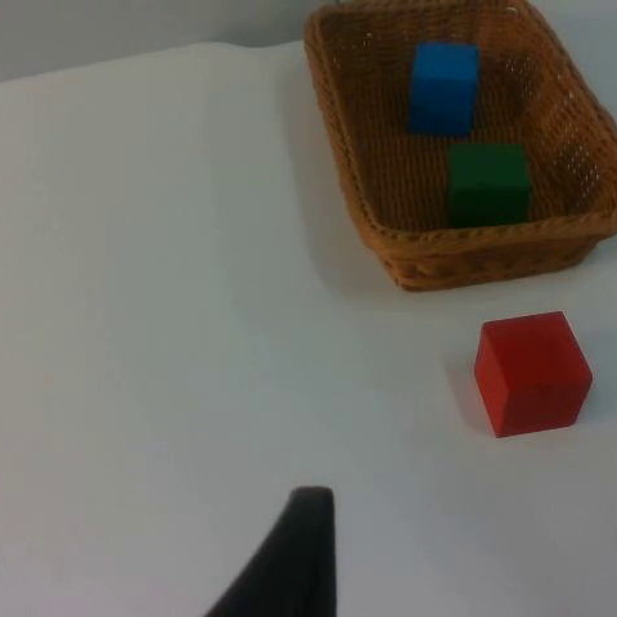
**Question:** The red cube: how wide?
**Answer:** 7 cm, roughly.

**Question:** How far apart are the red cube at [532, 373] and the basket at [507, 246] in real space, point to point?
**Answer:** roughly 9 cm

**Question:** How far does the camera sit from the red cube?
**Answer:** About 43 cm.

